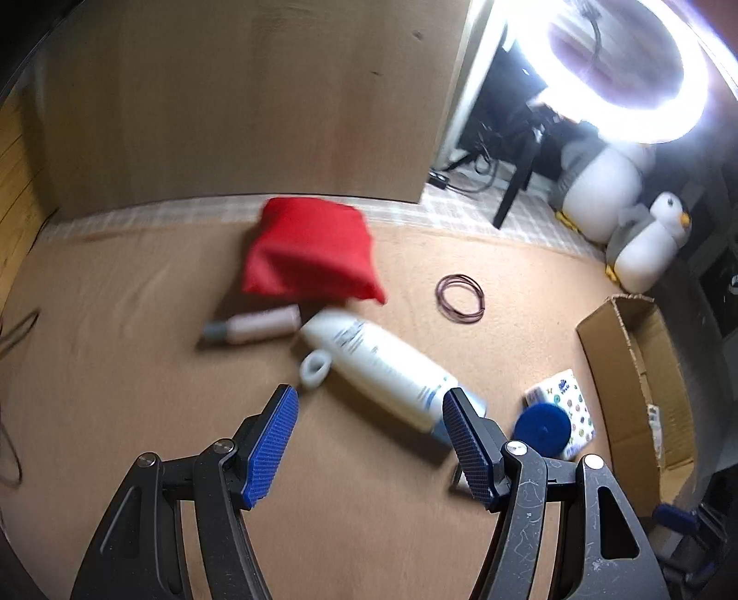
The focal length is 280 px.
[request] what depth is the spot at 275,207 at
(Unit: cm)
[reply] 22.5 centimeters
[request] At what distance from the camera does the spot at 278,115 appear? (Unit: cm)
[reply] 22.9 centimeters
[request] Tell me the distance between the spot at 275,207 and the spot at 278,115. (Unit: cm)
[reply] 11.3 centimeters
[request] Camera-to-spot at 156,391 range? (Unit: cm)
[reply] 16.5 centimeters
